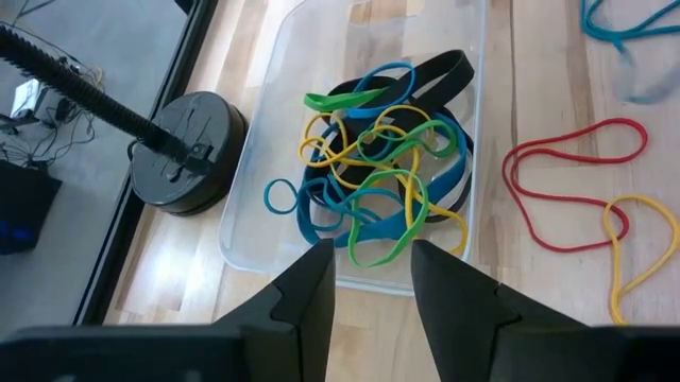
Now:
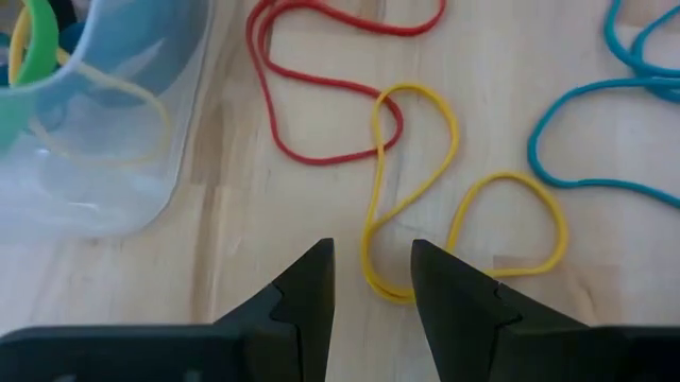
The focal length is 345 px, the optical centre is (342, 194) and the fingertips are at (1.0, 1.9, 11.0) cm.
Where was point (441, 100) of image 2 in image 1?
[658, 204]
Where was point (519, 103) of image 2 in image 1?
out of view
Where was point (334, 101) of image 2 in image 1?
[571, 210]
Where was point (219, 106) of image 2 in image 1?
[491, 218]
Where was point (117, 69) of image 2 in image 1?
[440, 202]
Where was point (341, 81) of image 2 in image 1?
[576, 197]
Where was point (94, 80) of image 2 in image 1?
[434, 210]
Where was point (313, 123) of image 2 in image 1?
[559, 225]
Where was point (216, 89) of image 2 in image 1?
[487, 208]
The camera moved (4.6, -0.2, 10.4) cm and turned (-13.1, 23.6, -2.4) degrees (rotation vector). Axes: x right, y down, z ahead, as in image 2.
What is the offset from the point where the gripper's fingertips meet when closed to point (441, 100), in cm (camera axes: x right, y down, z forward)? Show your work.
Same point in image 1: (658, 204)
Lens distortion: small
With the camera's turn undone = (658, 204) rotated by (13.1, -23.6, 2.4) degrees = (463, 138)
Shift in y = 138 - 100 = 38 px
Pixels from centre = 138 - 194 = -56 px
Depth = (focal length * move down - pixels from centre * move ahead) / shift = (345 * (-0.2) - (-56) * 10.4) / 38 = (-69 - (-582.4)) / 38 = 513.4 / 38 = 13.5 cm
Right of the camera = (x - centre x) * depth / focal length = (441 - 342) * 13.5 / 345 = 3.9 cm
Down from the camera = (y - centre y) * depth / focal length = (100 - 194) * 13.5 / 345 = -3.7 cm
Offset = (right, down, depth) - fingertips = (3.9, -3.7, 13.5) - (1.0, 1.9, 11.0) = (2.9, -5.6, 2.5) cm
Would the fingertips close on that exact spot? no
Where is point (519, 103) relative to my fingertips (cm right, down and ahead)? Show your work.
Same point in image 1: out of view, so can't triangulate
Depth by eye ≈ 12.8 cm
Right of the camera = (x - centre x) * depth / focal length = (519 - 342) * 12.8 / 345 = 6.6 cm
Down from the camera = (y - centre y) * depth / focal length = (103 - 194) * 12.8 / 345 = -3.4 cm
Offset = (right, down, depth) - fingertips = (6.6, -3.4, 12.8) - (1.0, 1.9, 11.0) = (5.6, -5.3, 1.8) cm
Would the fingertips close on that exact spot? no
